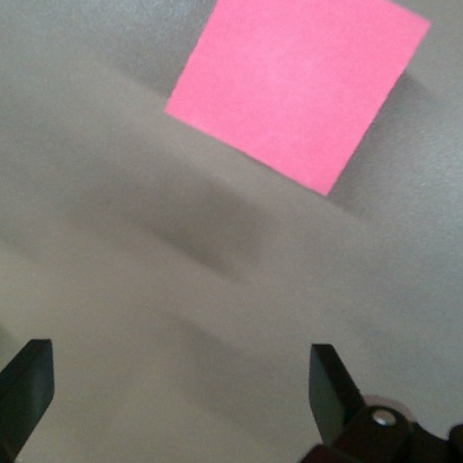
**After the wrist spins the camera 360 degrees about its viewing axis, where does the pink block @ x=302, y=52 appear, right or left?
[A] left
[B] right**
[B] right

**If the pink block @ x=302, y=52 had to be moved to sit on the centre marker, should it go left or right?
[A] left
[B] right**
[A] left

